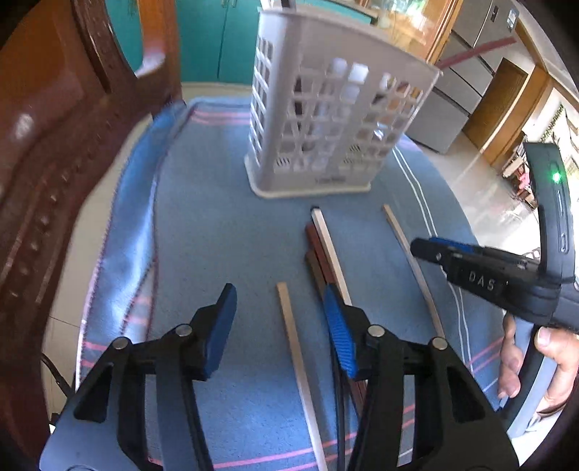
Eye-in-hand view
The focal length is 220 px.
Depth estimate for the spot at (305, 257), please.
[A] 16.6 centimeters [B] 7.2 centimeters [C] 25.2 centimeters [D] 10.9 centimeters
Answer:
[A] 16.6 centimeters
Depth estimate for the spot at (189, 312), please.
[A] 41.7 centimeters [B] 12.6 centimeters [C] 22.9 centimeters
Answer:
[B] 12.6 centimeters
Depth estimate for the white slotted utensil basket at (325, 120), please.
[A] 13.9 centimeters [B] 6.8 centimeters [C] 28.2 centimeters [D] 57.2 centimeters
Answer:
[A] 13.9 centimeters
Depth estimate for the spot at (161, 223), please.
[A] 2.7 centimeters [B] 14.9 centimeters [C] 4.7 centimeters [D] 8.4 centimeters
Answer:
[B] 14.9 centimeters
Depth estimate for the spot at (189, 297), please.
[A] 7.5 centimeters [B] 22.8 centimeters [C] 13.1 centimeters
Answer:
[C] 13.1 centimeters
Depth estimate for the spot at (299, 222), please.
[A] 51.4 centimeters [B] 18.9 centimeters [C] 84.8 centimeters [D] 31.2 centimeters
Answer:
[B] 18.9 centimeters
